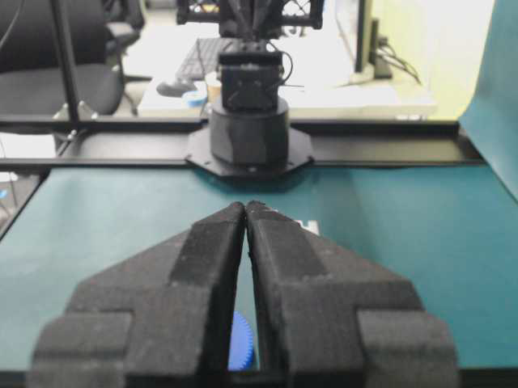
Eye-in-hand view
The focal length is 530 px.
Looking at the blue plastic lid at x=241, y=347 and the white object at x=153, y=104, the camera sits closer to the blue plastic lid.
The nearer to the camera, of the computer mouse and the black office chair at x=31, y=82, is the computer mouse.
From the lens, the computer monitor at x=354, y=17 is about 128.4 cm away.
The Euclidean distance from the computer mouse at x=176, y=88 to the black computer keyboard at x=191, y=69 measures 14.4 cm.
